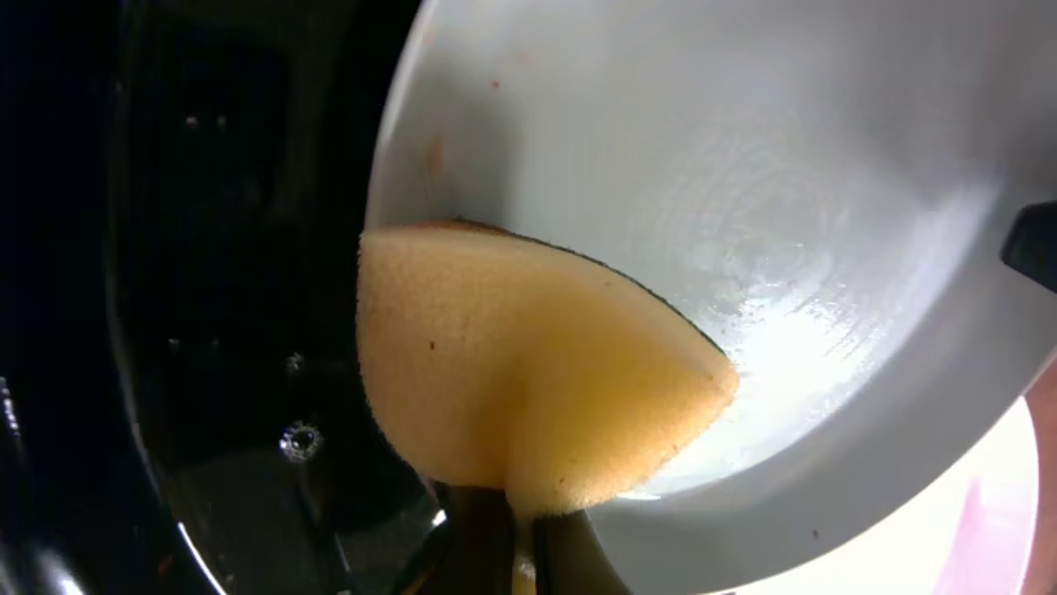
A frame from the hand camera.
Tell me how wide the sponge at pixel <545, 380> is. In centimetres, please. 5.0 centimetres
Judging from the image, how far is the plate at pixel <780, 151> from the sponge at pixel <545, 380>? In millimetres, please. 93 millimetres
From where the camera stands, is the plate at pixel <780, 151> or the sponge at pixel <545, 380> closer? the sponge
